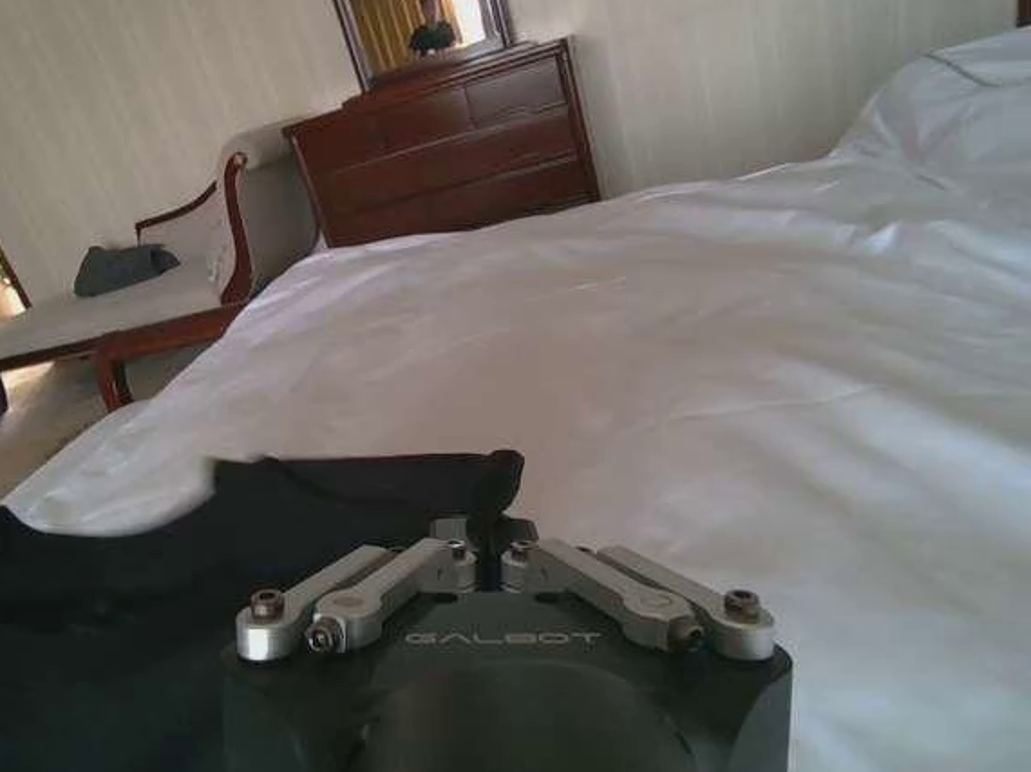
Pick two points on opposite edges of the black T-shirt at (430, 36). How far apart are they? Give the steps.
Actual size ≈ 18.2 cm
Edges: (410, 41), (452, 32)
Size in the image = sqrt((452 - 410)^2 + (41 - 32)^2) = 43 px
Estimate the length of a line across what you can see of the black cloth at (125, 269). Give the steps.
Actual size ≈ 42.7 cm
Edges: (77, 271), (170, 268)
Size in the image = sqrt((170 - 77)^2 + (271 - 268)^2) = 93 px
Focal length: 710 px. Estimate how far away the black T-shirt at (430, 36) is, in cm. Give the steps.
Depth = focal length * actual size / size in the image = 710 * 18.2 / 43 = 300.5 cm
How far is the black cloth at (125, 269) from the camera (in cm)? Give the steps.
Depth = focal length * actual size / size in the image = 710 * 42.7 / 93 = 326.0 cm
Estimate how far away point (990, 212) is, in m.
0.71
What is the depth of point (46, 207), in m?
3.69
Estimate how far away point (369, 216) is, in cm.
289.1
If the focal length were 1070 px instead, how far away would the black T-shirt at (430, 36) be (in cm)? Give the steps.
Depth = focal length * actual size / size in the image = 1070 * 18.2 / 43 = 452.9 cm
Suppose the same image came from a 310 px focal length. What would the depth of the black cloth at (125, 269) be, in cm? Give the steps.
Depth = focal length * actual size / size in the image = 310 * 42.7 / 93 = 142.3 cm
